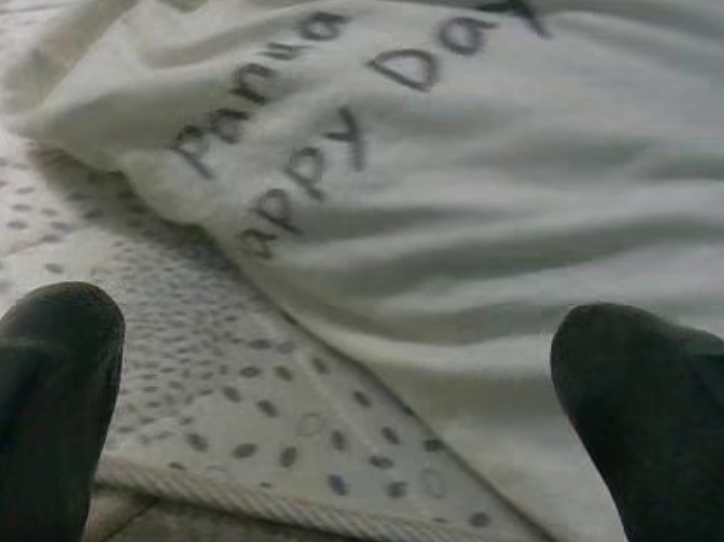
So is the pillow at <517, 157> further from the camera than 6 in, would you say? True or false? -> True
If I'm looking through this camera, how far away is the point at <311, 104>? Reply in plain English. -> The depth of the point at <311, 104> is 9.8 in.
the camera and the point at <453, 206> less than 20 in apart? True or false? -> True
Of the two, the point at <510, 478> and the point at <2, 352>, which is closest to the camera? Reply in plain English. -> Of the point at <510, 478> and the point at <2, 352>, the one in front from the camera's view is the point at <2, 352>.
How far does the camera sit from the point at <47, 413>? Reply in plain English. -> The estimated depth of the point at <47, 413> from the camera is 2.7 in.
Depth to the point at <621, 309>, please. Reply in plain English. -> From where the picture was taken, the point at <621, 309> is about 3.9 in away.
